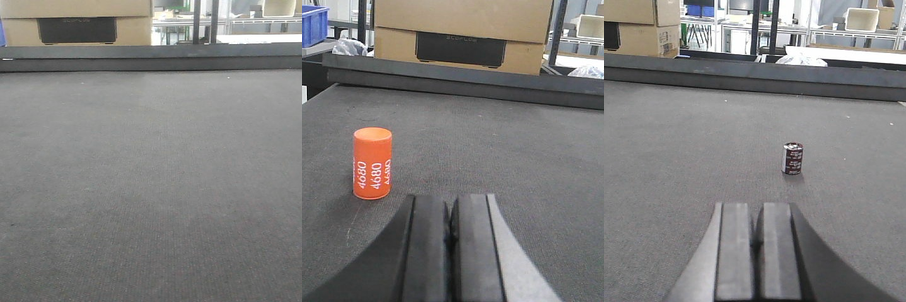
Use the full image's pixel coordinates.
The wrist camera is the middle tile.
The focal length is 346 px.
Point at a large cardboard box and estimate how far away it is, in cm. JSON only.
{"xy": [462, 24], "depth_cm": 91.9}
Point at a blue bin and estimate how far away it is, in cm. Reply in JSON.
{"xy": [303, 28], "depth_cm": 154.5}
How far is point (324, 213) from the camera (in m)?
0.392
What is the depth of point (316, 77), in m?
1.369
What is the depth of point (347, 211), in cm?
39.8
